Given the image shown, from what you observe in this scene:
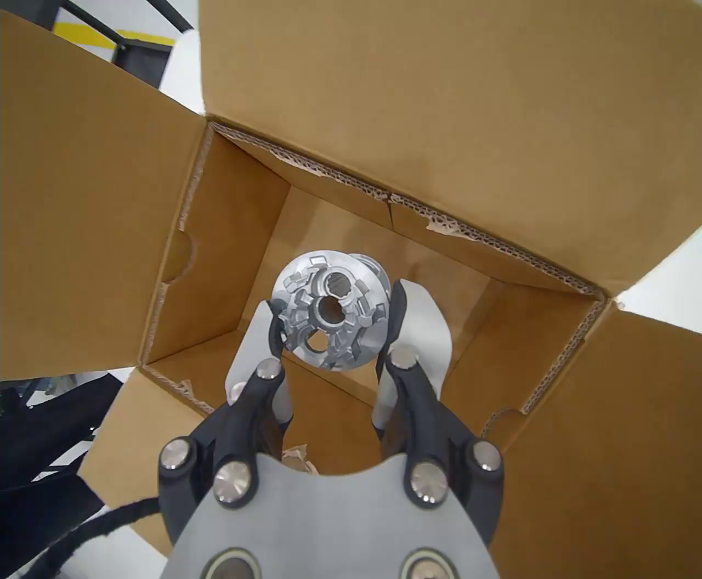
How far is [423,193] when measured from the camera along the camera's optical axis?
164 mm

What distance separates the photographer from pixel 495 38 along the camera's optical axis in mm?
107

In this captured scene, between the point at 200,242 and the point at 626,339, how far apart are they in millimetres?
319

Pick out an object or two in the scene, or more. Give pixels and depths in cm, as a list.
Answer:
- cast metal wheel (330, 329): 11.5 cm

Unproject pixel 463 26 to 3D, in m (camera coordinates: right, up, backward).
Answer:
(0.054, 0.118, -0.109)

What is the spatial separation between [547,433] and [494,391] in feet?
0.207

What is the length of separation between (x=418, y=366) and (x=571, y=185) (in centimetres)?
13.0

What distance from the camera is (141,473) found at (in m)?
0.221

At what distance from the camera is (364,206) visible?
0.245m

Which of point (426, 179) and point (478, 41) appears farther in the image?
point (426, 179)

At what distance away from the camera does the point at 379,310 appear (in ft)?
0.365

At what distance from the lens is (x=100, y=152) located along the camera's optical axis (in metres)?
0.159

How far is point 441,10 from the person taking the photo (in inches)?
4.35

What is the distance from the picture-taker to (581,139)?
115mm

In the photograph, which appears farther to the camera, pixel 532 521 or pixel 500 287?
pixel 500 287

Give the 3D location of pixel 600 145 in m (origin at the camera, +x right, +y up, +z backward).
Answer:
(0.121, 0.067, -0.113)

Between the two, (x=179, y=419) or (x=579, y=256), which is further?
(x=179, y=419)

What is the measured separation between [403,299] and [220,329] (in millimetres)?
303
